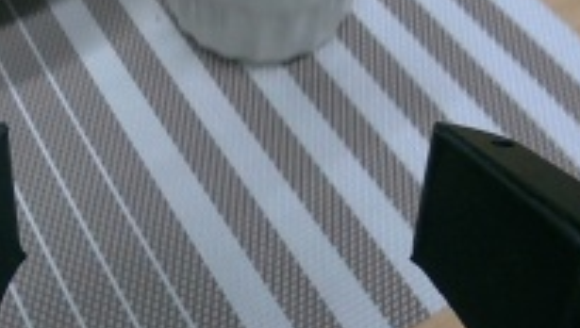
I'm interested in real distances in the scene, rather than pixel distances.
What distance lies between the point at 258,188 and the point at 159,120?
0.038m

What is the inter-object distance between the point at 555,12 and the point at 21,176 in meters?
0.189

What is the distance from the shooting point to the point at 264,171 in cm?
18.6

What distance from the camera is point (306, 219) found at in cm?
18.1

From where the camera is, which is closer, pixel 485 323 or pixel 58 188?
pixel 485 323

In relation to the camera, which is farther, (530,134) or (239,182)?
(530,134)

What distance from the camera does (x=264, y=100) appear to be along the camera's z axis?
199 millimetres

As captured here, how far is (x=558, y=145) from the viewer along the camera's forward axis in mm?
205

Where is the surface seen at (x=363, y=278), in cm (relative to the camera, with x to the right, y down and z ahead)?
(1.9, 3.2, 17.4)

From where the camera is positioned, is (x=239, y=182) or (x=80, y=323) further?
(x=239, y=182)

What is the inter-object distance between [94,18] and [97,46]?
13 millimetres

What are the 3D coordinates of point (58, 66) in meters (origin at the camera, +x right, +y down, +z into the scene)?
(-0.077, -0.033, 0.195)

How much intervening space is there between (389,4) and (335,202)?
0.265 ft

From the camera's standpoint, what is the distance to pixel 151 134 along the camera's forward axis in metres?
0.187

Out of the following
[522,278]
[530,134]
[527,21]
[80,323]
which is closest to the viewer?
[522,278]

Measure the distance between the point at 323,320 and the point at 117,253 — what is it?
60 millimetres

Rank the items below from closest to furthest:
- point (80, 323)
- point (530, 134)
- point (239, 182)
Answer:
point (80, 323), point (239, 182), point (530, 134)

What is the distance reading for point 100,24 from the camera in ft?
0.676

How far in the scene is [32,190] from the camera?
17.3 centimetres

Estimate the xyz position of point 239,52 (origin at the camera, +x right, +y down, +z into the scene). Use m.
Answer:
(-0.017, -0.035, 0.197)

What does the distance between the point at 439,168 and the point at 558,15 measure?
0.149m

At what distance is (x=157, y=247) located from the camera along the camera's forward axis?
6.70 inches

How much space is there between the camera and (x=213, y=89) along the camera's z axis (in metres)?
0.198
